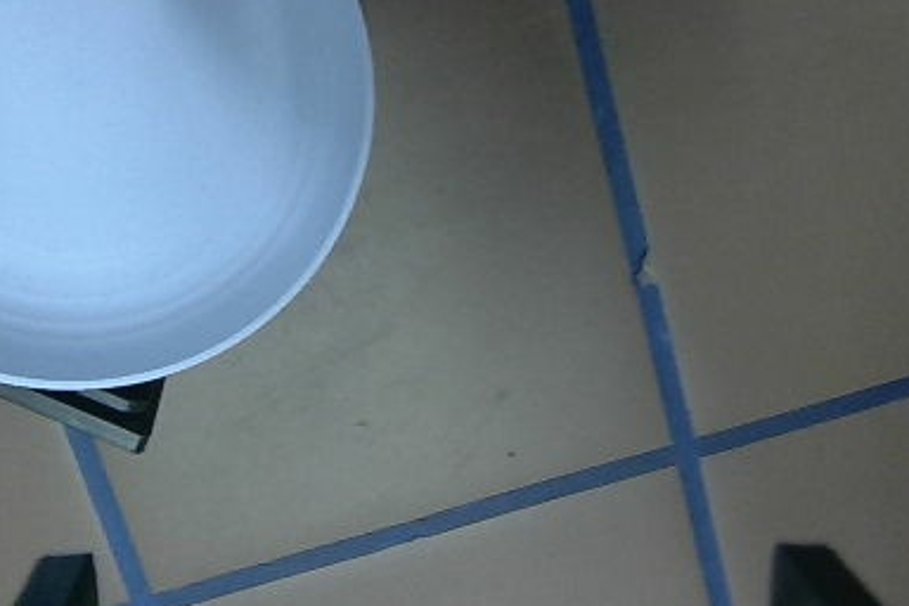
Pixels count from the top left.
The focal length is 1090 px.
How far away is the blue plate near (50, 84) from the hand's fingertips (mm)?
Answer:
About 279 mm straight-line.
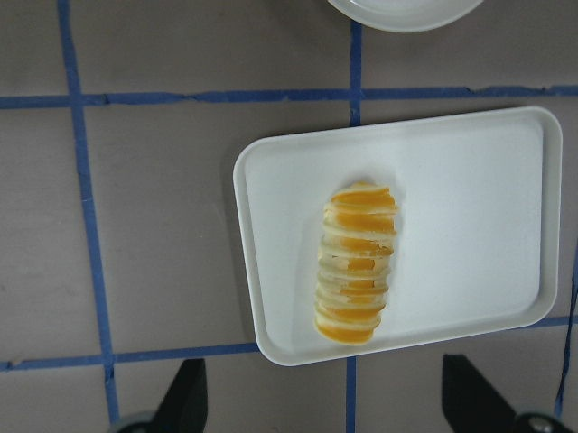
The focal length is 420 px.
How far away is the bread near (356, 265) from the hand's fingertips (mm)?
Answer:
About 208 mm straight-line.
